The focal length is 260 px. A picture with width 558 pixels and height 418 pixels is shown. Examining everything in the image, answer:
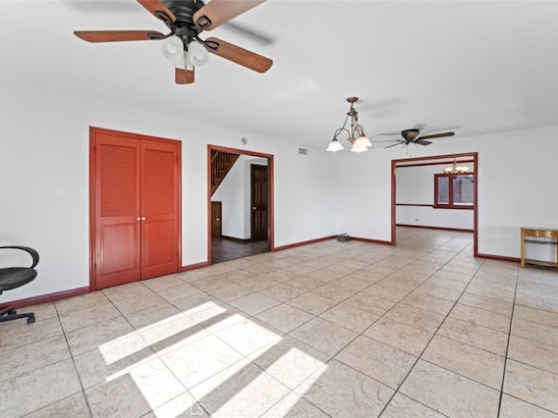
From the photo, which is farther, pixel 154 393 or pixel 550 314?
pixel 550 314

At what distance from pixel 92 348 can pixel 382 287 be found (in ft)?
10.8

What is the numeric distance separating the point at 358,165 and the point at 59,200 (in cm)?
644

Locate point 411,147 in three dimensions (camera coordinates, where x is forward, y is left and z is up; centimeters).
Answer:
(628, -317, 147)

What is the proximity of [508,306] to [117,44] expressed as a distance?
15.5ft

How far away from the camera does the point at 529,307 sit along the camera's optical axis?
2.94 metres

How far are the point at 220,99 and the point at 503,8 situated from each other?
2.80 meters

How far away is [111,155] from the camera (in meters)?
3.54

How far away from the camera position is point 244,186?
7029mm

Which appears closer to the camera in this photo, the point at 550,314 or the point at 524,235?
the point at 550,314

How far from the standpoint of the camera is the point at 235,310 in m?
2.89

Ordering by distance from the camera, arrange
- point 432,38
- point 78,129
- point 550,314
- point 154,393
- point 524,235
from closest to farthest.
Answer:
point 154,393 → point 432,38 → point 550,314 → point 78,129 → point 524,235

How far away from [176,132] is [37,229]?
7.16 ft

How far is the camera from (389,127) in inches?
185

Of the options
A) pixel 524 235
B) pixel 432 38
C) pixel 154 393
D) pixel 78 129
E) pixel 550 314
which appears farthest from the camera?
pixel 524 235

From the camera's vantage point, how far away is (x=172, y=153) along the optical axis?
4132mm

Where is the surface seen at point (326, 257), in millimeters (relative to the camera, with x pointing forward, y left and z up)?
(5359, -976, -995)

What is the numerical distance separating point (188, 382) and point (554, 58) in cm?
409

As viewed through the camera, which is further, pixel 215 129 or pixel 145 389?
pixel 215 129

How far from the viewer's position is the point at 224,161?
7.57m

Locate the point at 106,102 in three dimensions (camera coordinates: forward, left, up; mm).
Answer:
(3476, 2301, 1423)

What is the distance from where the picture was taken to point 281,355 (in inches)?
81.8

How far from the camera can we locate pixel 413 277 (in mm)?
4054
